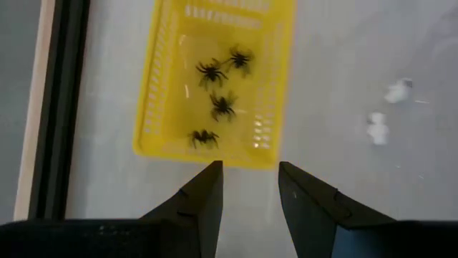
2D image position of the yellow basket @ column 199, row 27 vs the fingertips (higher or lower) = higher
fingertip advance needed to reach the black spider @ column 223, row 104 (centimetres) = 13.4
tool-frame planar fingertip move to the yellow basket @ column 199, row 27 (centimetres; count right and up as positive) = -4.3, +7.4
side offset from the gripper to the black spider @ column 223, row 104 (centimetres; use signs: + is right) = -1.8
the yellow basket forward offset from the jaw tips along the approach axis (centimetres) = 16.1
